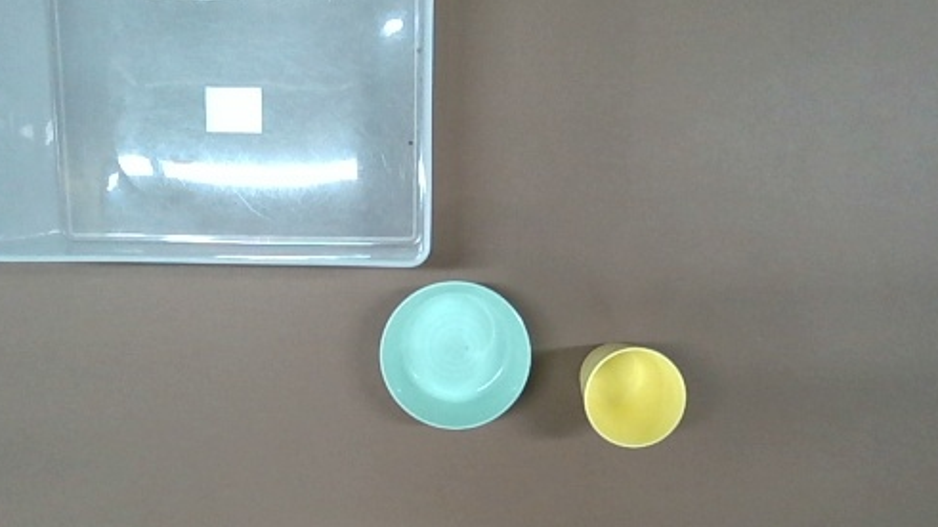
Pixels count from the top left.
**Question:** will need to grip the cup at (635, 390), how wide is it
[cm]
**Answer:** 7.6

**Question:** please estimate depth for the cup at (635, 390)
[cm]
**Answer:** 59.0

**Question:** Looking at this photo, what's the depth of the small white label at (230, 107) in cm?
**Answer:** 59.6

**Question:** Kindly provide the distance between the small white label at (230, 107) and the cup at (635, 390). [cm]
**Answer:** 39.7

